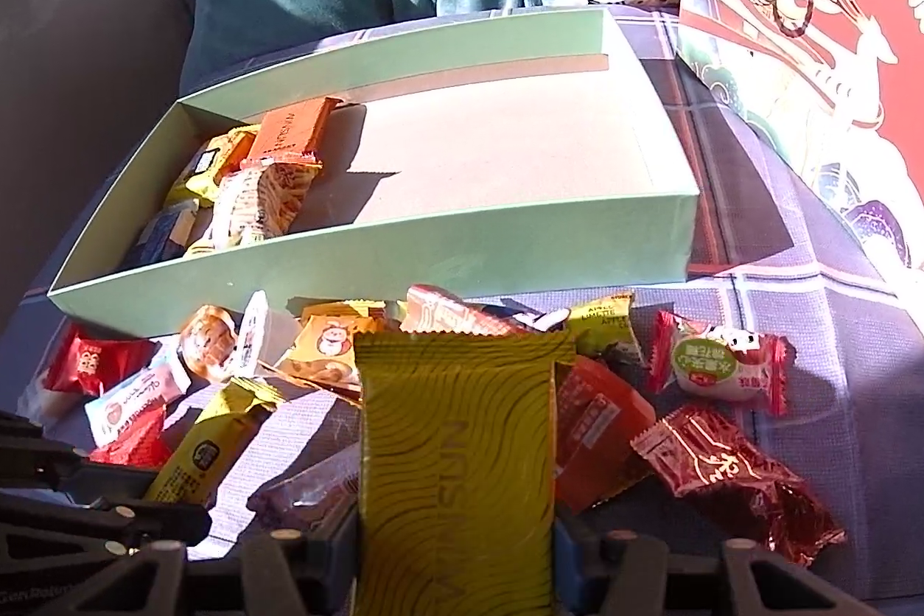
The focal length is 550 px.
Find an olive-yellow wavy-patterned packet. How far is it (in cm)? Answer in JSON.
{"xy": [456, 472], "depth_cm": 12.7}
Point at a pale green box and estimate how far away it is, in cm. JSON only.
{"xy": [504, 236], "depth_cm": 24.0}
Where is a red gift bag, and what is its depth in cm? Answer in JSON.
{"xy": [886, 97], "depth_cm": 18.6}
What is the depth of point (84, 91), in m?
0.897
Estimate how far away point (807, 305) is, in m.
0.235
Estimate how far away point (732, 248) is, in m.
0.265
